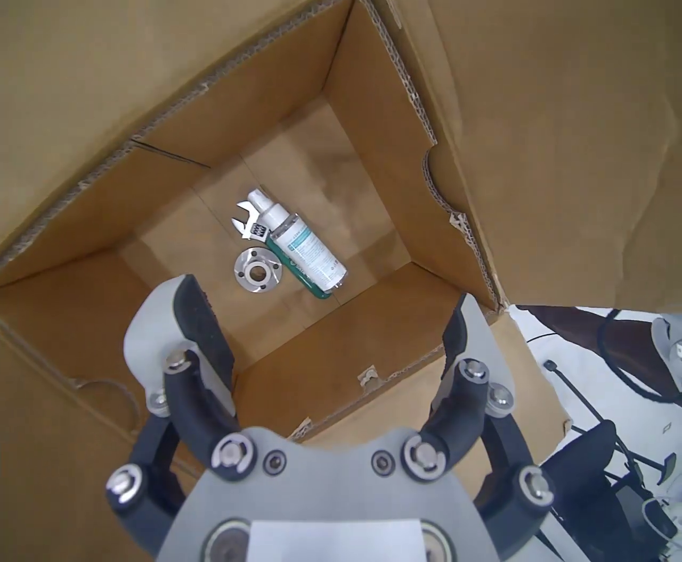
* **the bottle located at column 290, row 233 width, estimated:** 4 cm
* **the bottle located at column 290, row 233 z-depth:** 26 cm
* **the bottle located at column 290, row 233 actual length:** 14 cm
